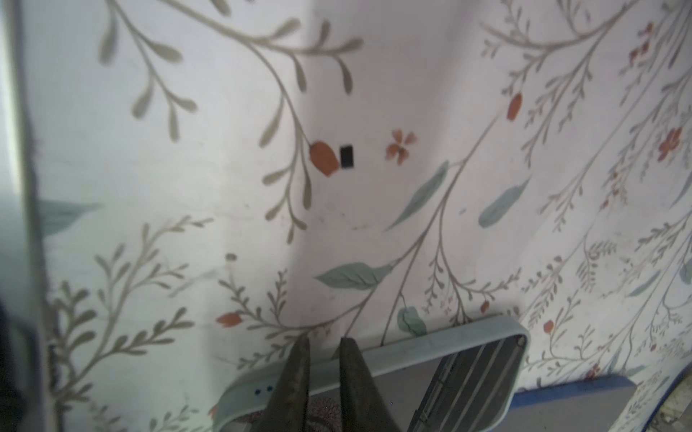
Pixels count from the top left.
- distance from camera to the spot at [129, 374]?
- 0.083 m
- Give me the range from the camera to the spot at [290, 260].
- 0.082 m
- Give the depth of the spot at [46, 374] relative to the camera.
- 0.077 m
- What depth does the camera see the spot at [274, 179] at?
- 0.071 m
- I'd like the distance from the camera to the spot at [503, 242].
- 0.107 m
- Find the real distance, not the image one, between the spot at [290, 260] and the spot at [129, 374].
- 0.066 m
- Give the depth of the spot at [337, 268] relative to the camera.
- 0.088 m
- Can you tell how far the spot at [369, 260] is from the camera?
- 0.091 m
